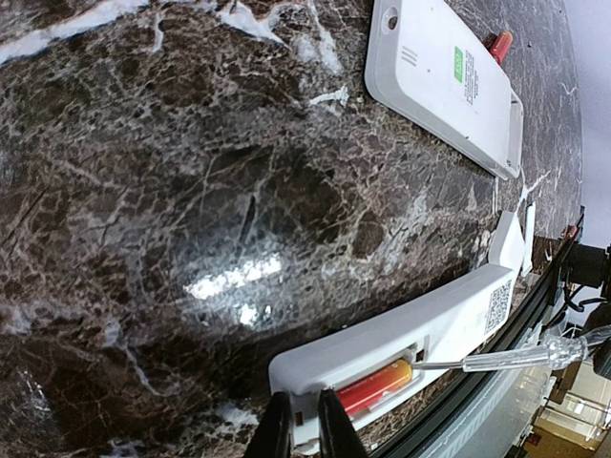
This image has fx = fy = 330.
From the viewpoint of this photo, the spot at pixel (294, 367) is 9.4 centimeters away.
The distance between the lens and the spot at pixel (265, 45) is 8.3 centimeters.
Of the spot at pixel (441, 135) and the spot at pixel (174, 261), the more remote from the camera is the spot at pixel (441, 135).
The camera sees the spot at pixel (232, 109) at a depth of 8.2 centimeters.
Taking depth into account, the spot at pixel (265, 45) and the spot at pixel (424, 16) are 6.0 centimeters apart.
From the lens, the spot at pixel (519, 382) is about 33.5 centimeters away.
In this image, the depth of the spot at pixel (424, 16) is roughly 9.4 centimeters.
